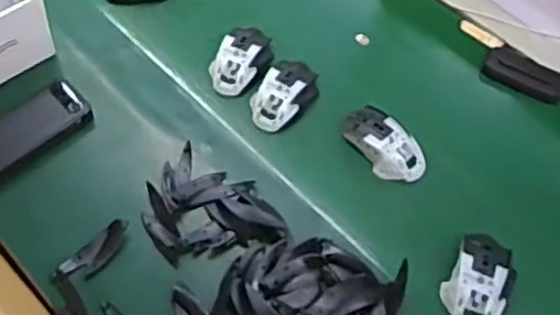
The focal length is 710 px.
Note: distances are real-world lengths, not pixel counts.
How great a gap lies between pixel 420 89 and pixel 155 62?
0.376 meters

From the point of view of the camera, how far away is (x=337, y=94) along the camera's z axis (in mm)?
999

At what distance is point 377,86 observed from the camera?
0.999 metres

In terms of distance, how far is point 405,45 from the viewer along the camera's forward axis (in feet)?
3.388

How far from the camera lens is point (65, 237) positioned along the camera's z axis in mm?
835

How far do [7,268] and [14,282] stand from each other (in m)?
0.020

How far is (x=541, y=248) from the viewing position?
90.4 cm

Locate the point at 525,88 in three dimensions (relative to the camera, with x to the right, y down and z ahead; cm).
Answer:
(34.5, -9.9, 101.4)

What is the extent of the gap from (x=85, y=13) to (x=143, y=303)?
0.456m

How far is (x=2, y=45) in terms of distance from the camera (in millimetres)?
911

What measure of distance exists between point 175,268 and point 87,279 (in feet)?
0.328

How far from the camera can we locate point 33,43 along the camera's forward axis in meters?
0.935

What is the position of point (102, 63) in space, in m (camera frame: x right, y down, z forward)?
(-0.255, -0.135, 0.994)

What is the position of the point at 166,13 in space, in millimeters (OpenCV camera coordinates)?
(-173, -219, 1052)

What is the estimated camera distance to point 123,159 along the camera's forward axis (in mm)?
903

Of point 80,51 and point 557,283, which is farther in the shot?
point 80,51

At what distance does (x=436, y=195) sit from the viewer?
0.939 m

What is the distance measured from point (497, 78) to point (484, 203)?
19.6 centimetres

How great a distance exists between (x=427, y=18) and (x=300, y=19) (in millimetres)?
192

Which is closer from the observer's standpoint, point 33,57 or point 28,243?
point 28,243
